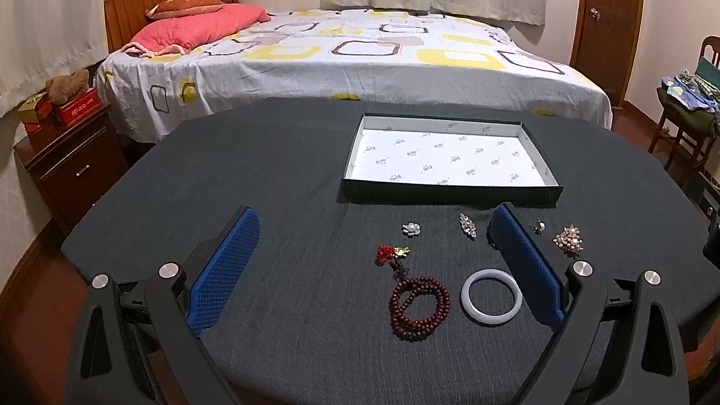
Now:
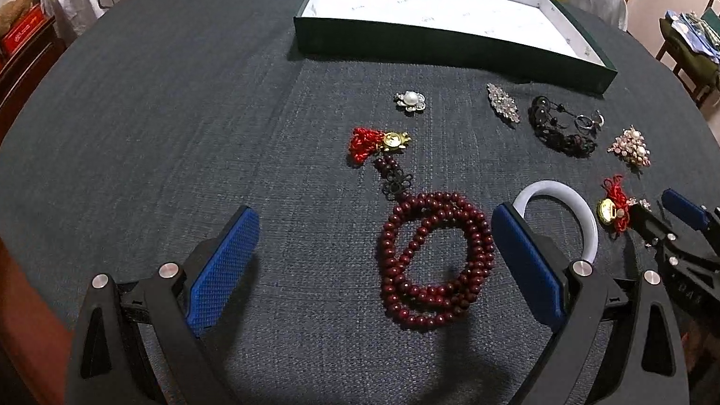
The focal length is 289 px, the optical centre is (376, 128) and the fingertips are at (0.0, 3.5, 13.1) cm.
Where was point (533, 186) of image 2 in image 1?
[477, 273]
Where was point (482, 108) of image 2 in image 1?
[455, 229]
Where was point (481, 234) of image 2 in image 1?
[443, 296]
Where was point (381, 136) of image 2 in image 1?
[393, 249]
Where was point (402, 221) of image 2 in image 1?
[402, 290]
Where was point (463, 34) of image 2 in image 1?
[446, 186]
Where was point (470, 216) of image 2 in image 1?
[438, 288]
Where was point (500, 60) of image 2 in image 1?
[471, 198]
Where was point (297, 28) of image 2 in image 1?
[343, 183]
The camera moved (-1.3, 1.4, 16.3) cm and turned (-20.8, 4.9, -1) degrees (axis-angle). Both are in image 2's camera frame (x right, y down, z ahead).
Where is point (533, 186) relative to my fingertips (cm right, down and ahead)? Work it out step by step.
In image 1: (477, 273)
Lens distortion: large, but it has little effect on this depth
Corrected for the turn = (477, 273) rotated by (20.8, -4.9, 1) degrees = (440, 157)
Shift in x = 440 - 533 = -93 px
Pixels from centre = 440 - 376 = 64 px
Depth = (focal length * move right - pixels from centre * move ahead) / shift = (289 * (-1.3) - 64 * 16.3) / (-93) = (-375.7 - 1043.2) / (-93) = -1418.9 / (-93) = 15.3 cm
Right of the camera: about 9.5 cm
Down from the camera: about 3.5 cm
Offset = (right, down, depth) - fingertips = (9.5, 3.5, 15.3) - (0.0, 3.5, 13.1) = (9.5, 0.0, 2.2) cm
Would the fingertips close on that exact spot? no
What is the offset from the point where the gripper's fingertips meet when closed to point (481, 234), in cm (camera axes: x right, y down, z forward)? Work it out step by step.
In image 1: (443, 296)
Lens distortion: too large to triangulate
Depth: about 13.9 cm
Right of the camera: about 5.6 cm
Down from the camera: about 5.7 cm
Offset = (right, down, depth) - fingertips = (5.6, 5.7, 13.9) - (0.0, 3.5, 13.1) = (5.6, 2.2, 0.8) cm
Would the fingertips close on that exact spot? no
